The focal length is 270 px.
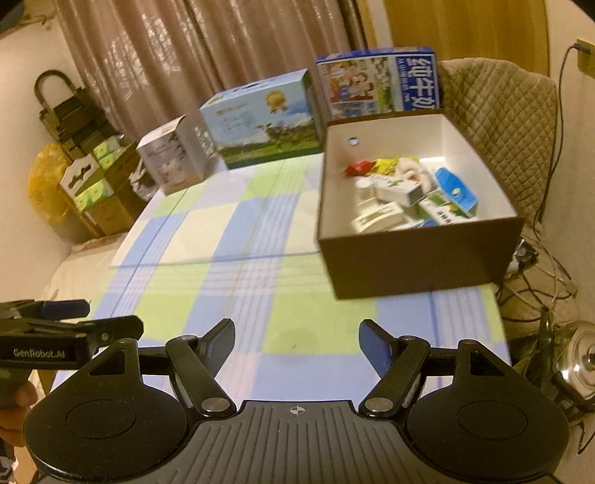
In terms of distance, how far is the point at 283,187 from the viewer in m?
0.605

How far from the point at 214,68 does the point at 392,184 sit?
1402mm

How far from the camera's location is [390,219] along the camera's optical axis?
424 millimetres

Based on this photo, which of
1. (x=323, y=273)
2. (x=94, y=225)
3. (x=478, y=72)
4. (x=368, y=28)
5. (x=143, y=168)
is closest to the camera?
(x=323, y=273)

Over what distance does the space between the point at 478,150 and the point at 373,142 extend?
23.9cm

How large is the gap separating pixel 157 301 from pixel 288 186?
0.362 meters

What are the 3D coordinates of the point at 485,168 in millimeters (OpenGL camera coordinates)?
(268, 127, -315)

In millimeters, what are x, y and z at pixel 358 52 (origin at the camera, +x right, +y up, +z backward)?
(147, 490, -520)

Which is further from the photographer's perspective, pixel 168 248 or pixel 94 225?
pixel 94 225

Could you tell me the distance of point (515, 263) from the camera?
0.580 metres

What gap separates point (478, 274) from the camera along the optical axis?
0.302m

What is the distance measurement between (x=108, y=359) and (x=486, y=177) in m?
0.439

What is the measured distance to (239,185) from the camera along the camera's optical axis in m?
0.668

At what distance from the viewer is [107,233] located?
51.72 inches

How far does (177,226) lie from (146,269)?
0.437 ft

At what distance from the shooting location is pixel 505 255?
0.891 feet

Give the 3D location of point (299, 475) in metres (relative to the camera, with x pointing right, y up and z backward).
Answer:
(0.001, -0.038, -0.038)

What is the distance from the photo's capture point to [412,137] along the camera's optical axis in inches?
19.94

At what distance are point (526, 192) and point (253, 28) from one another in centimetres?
147.8

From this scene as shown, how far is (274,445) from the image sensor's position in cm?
4.6

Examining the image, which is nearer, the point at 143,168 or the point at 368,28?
the point at 368,28

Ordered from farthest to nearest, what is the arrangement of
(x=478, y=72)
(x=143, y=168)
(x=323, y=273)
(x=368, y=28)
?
(x=143, y=168)
(x=368, y=28)
(x=478, y=72)
(x=323, y=273)

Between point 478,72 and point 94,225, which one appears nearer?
point 478,72
